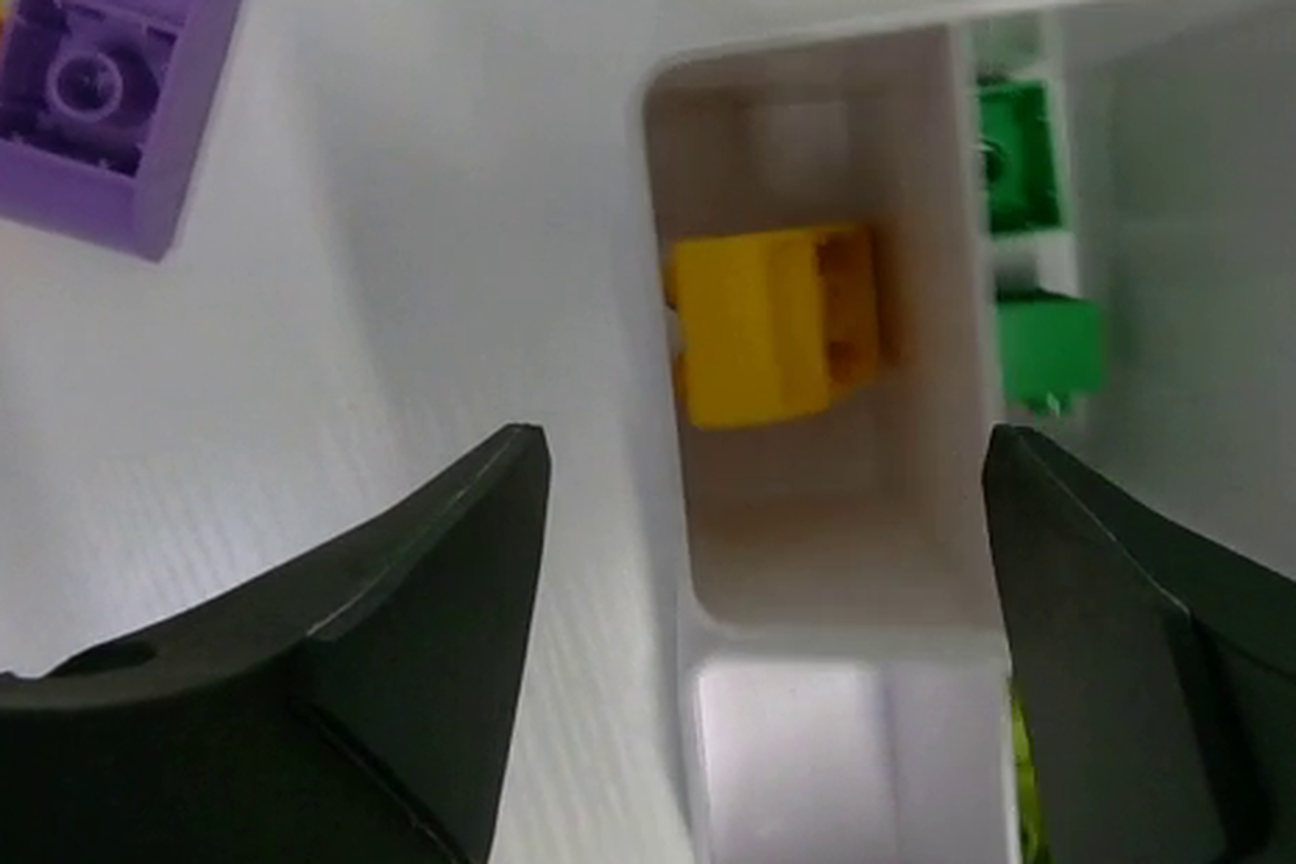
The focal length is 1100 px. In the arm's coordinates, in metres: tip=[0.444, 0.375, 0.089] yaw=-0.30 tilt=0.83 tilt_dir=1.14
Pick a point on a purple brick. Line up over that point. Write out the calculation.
Purple brick: pixel (110, 87)
Spot straight below the gripper: (737, 408)
Error right in the picture ≈ -0.117 m
Error up in the picture ≈ 0.060 m
Picture right, in the arm's axes = (cos(yaw), sin(yaw)) = (cos(-0.30), sin(-0.30)) = (0.955, -0.296)
Picture up, in the arm's axes = (-sin(yaw), cos(yaw)) = (0.296, 0.955)
Move = error right × picture right + error up × picture up = -0.117 × (0.955, -0.296) + 0.060 × (0.296, 0.955) = (-0.094, 0.092) m
Goal = tip + move = (0.444, 0.375) + (-0.094, 0.092) = (0.350, 0.467) m
Length of the move = √((-0.094)² + 0.092²) = 0.132 m
Lined up already (within 0.02 m)? 0.132 ≥ 0.02, so no
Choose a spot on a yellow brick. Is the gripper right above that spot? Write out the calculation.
Yellow brick: pixel (776, 324)
Spot straight below the gripper: (737, 408)
Error right in the picture ≈ 0.007 m
Error up in the picture ≈ 0.014 m
Picture right, in the arm's axes = (cos(yaw), sin(yaw)) = (cos(-0.30), sin(-0.30)) = (0.955, -0.296)
Picture up, in the arm's axes = (-sin(yaw), cos(yaw)) = (0.296, 0.955)
Move = error right × picture right + error up × picture up = 0.007 × (0.955, -0.296) + 0.014 × (0.296, 0.955) = (0.011, 0.011) m
Goal = tip + move = (0.444, 0.375) + (0.011, 0.011) = (0.455, 0.386) m
Length of the move = √(0.011² + 0.011²) = 0.016 m
Lined up (within 0.02 m)? 0.016 < 0.02, so yes
